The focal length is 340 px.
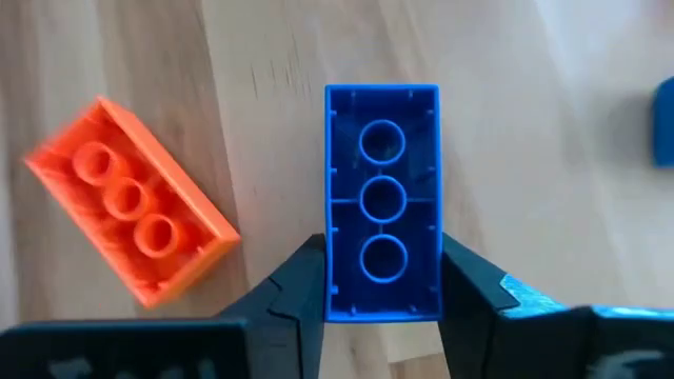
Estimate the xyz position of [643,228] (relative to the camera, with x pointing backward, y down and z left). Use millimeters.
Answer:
(-127, 15, -113)

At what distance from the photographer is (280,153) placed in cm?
13.4

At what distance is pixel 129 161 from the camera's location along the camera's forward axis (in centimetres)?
11.3

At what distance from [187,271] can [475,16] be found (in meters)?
0.145

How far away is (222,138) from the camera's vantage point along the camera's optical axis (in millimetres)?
135

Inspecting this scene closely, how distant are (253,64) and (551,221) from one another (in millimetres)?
132

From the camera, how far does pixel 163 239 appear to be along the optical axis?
0.364 feet

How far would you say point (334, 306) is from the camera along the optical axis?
9.0cm

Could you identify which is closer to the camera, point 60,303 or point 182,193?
point 182,193

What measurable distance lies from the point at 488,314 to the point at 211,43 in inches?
5.51

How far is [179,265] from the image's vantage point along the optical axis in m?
0.110

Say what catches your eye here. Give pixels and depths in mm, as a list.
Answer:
- orange block (133, 200): 113 mm
- blue block (381, 232): 93 mm

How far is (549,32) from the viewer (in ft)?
0.451

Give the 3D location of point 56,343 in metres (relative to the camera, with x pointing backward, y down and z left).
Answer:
(-0.034, 0.016, 0.029)

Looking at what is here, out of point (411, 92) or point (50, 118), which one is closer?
point (411, 92)

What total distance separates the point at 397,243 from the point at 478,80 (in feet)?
0.279

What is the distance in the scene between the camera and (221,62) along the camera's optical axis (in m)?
0.139
